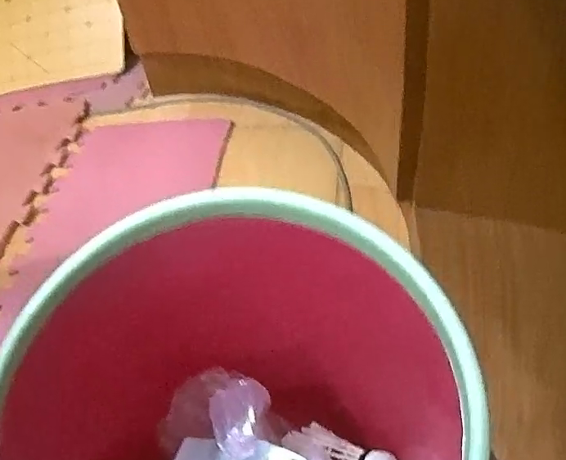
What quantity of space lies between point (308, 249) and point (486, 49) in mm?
208

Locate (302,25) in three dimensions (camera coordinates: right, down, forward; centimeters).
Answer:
(3.0, -24.2, 56.1)

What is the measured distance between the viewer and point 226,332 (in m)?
0.33

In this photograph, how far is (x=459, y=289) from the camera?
0.39 m

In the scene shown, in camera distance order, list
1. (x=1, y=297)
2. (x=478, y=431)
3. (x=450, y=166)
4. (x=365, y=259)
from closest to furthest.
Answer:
(x=478, y=431) → (x=365, y=259) → (x=450, y=166) → (x=1, y=297)

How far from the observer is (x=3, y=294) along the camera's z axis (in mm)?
580

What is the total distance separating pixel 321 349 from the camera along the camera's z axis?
1.067 ft

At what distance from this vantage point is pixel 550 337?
0.36 m

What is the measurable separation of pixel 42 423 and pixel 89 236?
0.41 meters

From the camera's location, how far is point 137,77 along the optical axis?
922 millimetres

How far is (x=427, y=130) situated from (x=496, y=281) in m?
0.14

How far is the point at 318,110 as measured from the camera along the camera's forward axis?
0.74 meters

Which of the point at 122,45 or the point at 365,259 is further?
the point at 122,45

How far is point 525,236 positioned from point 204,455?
33.8 cm

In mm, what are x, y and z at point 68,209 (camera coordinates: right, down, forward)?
(-302, -39, 675)

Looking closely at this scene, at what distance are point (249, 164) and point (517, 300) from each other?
1.389ft

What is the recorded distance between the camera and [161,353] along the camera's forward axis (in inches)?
12.95

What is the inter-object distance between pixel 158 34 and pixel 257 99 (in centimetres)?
19.0

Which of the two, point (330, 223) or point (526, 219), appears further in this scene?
point (526, 219)

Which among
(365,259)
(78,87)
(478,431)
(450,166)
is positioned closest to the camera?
(478,431)

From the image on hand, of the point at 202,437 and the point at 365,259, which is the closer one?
the point at 365,259

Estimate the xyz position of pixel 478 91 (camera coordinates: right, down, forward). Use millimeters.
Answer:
(151, -112, 359)

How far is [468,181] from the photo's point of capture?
1.390 ft
